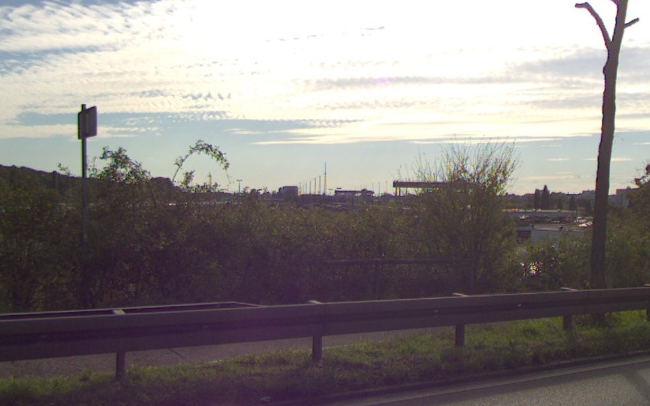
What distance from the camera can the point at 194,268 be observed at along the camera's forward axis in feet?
31.3

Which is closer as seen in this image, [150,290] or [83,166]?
[83,166]

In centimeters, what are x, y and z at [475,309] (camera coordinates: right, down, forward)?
(170, 116, 771)

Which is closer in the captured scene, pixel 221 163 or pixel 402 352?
pixel 402 352

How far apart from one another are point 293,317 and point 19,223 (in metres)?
4.21

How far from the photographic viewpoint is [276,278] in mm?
9725

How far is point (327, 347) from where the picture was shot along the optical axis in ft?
22.9

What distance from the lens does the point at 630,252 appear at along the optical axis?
673 inches

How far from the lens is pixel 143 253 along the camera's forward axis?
9132 millimetres

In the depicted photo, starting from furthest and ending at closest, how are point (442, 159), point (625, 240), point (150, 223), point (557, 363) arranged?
point (625, 240), point (442, 159), point (150, 223), point (557, 363)

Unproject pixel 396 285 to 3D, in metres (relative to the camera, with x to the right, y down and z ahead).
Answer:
(1.23, 1.36, 11.70)

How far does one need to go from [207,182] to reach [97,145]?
208 centimetres

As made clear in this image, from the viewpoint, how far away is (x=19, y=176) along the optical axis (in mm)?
8483

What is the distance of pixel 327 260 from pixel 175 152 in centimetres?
294

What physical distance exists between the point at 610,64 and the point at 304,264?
530 centimetres

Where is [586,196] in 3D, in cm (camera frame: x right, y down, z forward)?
(393, -10, 1030)

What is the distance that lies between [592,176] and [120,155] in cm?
690

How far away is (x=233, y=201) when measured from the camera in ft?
36.7

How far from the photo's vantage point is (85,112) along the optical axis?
8.33m

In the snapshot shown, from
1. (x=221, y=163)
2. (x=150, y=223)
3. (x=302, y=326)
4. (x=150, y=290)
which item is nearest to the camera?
(x=302, y=326)

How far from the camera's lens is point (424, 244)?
12157 millimetres

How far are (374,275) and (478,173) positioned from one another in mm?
3279

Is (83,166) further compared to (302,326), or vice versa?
(83,166)
